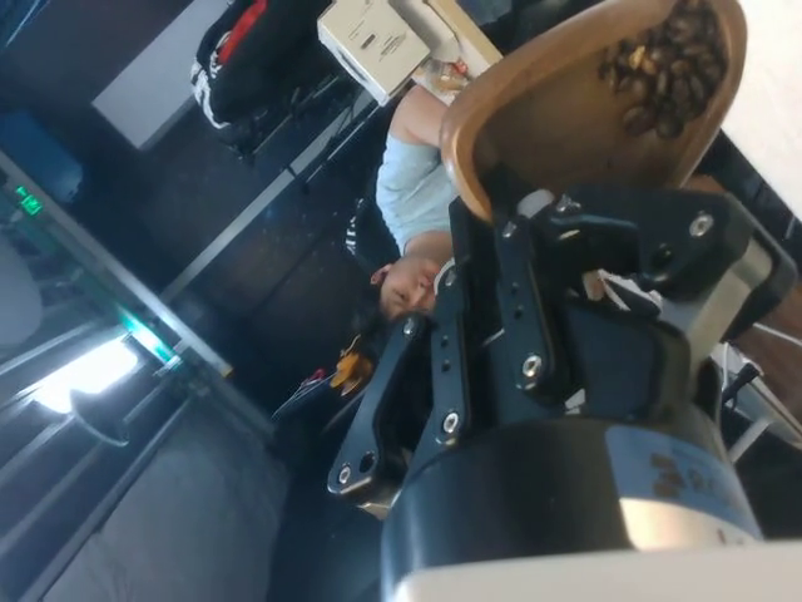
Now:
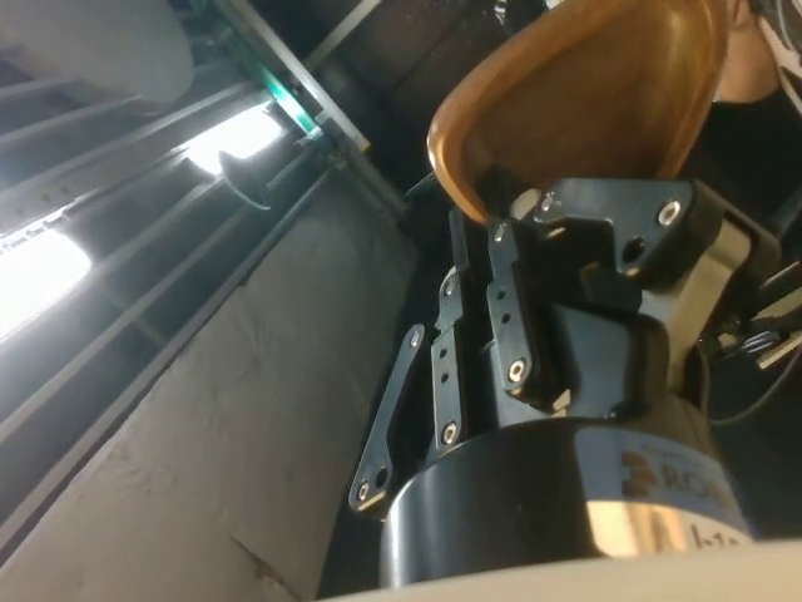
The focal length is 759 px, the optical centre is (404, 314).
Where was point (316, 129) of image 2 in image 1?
[174, 359]
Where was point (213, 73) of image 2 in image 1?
[64, 313]
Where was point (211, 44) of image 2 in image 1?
[60, 285]
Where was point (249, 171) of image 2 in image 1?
[104, 406]
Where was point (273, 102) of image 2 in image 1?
[128, 335]
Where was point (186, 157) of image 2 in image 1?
[33, 399]
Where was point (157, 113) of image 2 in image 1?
[2, 357]
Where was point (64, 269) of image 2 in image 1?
out of view
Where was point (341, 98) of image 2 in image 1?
[200, 327]
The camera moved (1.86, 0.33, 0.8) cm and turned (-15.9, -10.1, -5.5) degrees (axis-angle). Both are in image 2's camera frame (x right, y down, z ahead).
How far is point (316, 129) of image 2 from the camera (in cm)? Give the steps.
In image 1: (174, 359)
Lens distortion: small
Corrected for the turn = (174, 359) rotated by (15.9, 10.1, 5.5) degrees = (318, 132)
Parallax in y = 132 - 129 = 3 px, too small to triangulate
Depth by eye ≈ 390.6 cm
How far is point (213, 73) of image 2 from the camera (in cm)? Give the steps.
In image 1: (64, 313)
Lens distortion: small
Corrected for the turn = (64, 313) rotated by (15.9, 10.1, 5.5) degrees = (215, 77)
Parallax in y = 77 - 73 = 4 px, too small to triangulate
Depth by eye ≈ 368.5 cm
